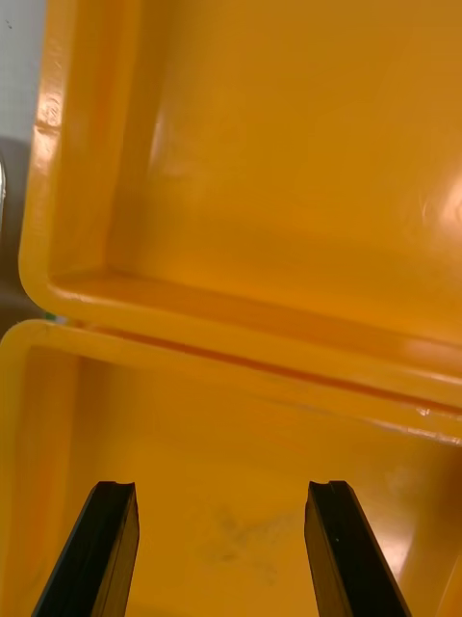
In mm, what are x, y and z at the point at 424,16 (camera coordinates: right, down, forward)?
(117, -168, 217)

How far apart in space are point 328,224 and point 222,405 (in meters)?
0.14

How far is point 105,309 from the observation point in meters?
0.20

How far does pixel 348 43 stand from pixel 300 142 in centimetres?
6.1

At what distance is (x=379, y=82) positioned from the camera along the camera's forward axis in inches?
8.86

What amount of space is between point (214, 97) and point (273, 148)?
0.05 meters

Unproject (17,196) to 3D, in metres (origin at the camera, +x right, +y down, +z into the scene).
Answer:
(-0.141, -0.077, 0.260)

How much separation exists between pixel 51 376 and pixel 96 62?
0.19 metres

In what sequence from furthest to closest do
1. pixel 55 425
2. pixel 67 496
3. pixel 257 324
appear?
pixel 67 496 > pixel 55 425 > pixel 257 324

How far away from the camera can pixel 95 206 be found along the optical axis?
23.6cm

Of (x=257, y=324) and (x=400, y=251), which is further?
(x=400, y=251)

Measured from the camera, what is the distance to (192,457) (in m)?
0.28

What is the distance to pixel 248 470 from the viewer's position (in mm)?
280

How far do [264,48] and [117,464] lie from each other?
0.992 feet

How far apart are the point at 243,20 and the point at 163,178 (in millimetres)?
105

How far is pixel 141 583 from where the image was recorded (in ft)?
1.01

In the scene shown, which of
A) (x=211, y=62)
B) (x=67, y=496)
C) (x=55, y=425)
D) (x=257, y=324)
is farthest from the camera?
(x=67, y=496)

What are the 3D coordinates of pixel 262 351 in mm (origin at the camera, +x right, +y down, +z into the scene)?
(20, 22, 197)

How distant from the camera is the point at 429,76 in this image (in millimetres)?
222

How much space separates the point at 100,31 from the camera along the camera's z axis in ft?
0.67

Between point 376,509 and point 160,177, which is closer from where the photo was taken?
point 160,177

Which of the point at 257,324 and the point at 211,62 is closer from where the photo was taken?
the point at 257,324

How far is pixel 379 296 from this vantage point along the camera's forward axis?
0.812 ft
